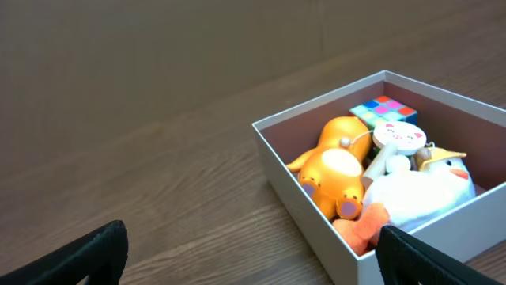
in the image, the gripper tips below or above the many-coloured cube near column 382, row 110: below
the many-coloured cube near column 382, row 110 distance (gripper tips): 11.2 inches
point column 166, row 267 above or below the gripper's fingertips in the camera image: below
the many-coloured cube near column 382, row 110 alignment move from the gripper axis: right: 6.3 inches / down: 1.2 inches
